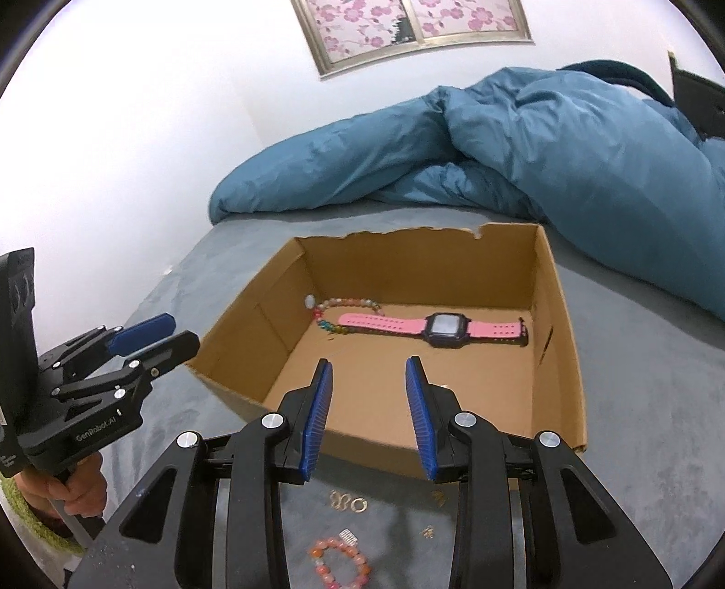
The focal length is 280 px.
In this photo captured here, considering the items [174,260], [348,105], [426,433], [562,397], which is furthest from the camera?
[348,105]

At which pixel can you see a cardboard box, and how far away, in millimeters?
[565,364], 140 millimeters

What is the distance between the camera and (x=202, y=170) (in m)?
1.44

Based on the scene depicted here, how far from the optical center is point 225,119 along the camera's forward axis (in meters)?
1.54

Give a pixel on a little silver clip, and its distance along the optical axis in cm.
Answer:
(348,537), 16.9 cm

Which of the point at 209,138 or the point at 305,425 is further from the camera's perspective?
the point at 209,138

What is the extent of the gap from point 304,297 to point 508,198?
392 mm

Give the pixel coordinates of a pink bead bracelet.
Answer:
(340,564)

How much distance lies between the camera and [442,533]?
15.7 cm

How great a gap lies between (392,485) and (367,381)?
0.402 ft

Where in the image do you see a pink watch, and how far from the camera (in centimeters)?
[436, 330], 29.2 centimeters

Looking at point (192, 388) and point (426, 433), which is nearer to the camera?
point (426, 433)

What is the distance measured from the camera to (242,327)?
0.28 metres

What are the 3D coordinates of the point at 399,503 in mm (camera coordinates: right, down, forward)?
(29, 171, 184)

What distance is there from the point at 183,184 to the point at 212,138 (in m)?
0.42

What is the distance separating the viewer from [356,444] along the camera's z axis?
152 mm

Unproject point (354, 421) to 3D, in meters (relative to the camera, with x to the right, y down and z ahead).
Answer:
(-0.009, 0.129, 0.268)

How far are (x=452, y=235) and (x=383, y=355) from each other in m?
0.15

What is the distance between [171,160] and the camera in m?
1.22

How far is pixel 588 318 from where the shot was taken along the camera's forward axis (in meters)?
0.27

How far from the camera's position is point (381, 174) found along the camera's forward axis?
591 millimetres
